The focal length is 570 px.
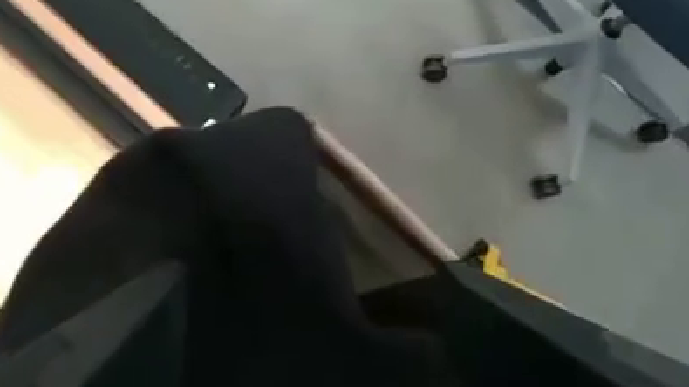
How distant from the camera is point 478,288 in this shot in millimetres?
95

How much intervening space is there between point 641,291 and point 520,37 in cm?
72.4

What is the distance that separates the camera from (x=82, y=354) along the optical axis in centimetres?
6.4

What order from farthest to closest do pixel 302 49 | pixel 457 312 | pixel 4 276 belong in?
pixel 302 49 → pixel 4 276 → pixel 457 312

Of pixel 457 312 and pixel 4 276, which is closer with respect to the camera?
pixel 457 312

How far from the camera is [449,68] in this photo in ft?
4.959

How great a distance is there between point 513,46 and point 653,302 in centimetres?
73.5

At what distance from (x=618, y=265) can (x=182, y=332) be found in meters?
1.612

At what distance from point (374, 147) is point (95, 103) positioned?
3.521 ft

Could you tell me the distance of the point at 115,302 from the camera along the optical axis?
0.081 m

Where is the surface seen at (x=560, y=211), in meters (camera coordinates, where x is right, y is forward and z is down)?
(0.535, 1.519, 0.046)

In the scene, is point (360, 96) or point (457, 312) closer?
point (457, 312)

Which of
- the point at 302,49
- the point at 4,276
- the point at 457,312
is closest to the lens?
the point at 457,312

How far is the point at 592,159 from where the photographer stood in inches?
62.75

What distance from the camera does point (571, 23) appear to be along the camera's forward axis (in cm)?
153.5

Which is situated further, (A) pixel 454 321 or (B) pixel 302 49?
(B) pixel 302 49

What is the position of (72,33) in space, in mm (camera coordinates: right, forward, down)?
(-169, 332, -100)

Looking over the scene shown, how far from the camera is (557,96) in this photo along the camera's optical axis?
5.266ft

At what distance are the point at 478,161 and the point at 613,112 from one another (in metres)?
0.458

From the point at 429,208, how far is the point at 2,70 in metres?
1.151

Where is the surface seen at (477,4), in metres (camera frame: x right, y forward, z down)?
(0.348, 1.592, -0.508)

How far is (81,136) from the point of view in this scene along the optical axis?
325mm

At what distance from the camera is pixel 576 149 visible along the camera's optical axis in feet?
4.907
